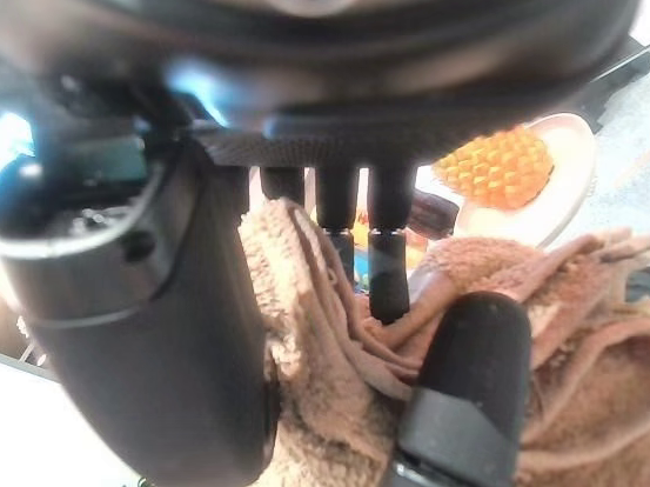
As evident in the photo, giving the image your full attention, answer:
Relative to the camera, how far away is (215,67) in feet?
0.154

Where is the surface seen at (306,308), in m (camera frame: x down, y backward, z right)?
(0.016, -0.089, -0.005)

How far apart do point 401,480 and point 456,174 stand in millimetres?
345

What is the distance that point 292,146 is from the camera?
6.8 centimetres

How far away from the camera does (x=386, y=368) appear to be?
3.65 inches

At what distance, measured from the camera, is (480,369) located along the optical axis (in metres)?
0.067

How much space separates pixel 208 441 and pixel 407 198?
0.100 meters

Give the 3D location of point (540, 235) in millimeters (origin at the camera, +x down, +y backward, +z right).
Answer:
(-7, -329, 192)

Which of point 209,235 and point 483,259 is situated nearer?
point 209,235

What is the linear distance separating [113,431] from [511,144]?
0.378m

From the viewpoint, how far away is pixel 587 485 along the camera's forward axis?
0.296ft

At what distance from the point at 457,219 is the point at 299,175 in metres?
0.364

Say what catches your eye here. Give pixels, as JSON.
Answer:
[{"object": "pale plate", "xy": [542, 200]}]

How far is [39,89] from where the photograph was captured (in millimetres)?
46

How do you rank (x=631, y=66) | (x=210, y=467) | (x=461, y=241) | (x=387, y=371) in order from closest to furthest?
(x=210, y=467) < (x=387, y=371) < (x=461, y=241) < (x=631, y=66)

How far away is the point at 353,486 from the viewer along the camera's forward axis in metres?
0.086

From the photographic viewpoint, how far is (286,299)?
9.0 cm

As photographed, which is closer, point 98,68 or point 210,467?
point 98,68
